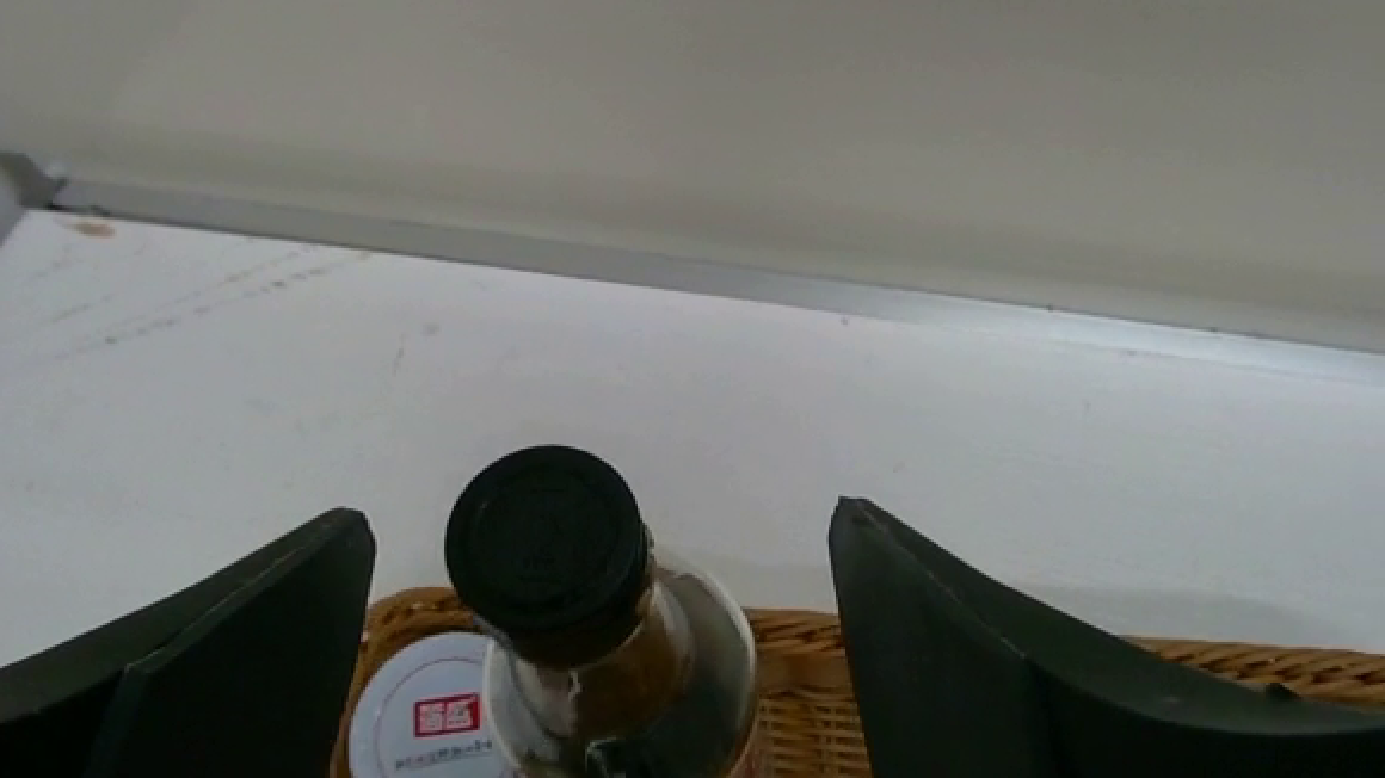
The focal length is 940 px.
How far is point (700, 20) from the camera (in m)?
0.39
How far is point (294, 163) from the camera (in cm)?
54.8
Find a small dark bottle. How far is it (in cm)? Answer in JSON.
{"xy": [586, 652], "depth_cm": 14.8}
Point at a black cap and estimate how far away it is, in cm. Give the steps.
Location: (548, 545)
Endpoints: (503, 459), (600, 653)
Apparent span = sqrt((600 - 503)^2 + (653 - 459)^2) = 217 px
True span ≈ 3.4 cm
Depth = focal length * true span / apparent span = 940 * 3.4 / 217 = 14.7 cm
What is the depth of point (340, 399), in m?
0.48
